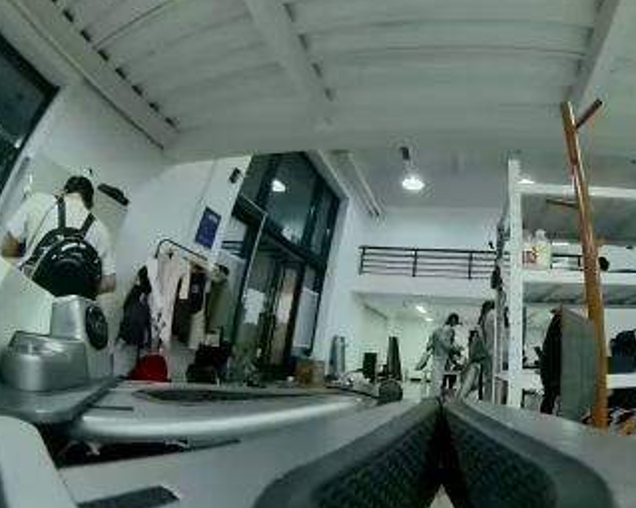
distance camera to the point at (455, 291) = 511 cm
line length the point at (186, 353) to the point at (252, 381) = 109 cm
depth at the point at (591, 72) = 110 cm
